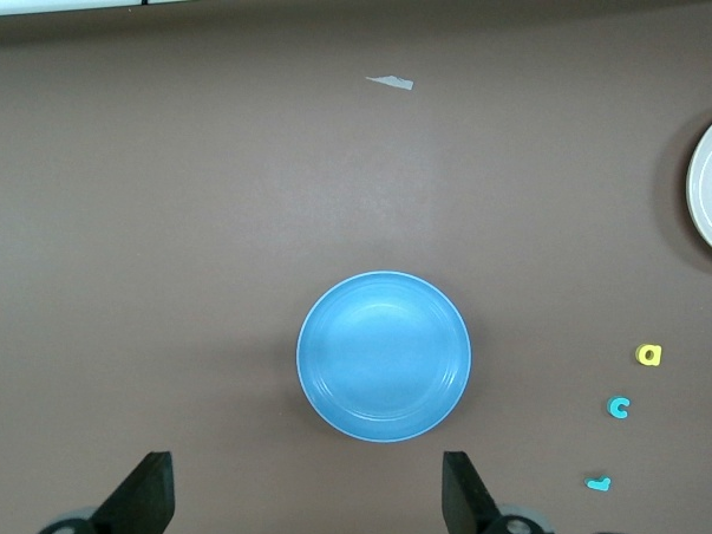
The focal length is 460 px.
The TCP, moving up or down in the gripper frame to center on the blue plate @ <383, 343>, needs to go 35 mm down.
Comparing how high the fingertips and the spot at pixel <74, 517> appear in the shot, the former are higher.
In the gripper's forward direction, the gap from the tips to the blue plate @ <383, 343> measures 373 mm.
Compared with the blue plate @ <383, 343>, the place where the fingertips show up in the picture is lower.
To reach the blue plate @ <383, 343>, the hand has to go right.
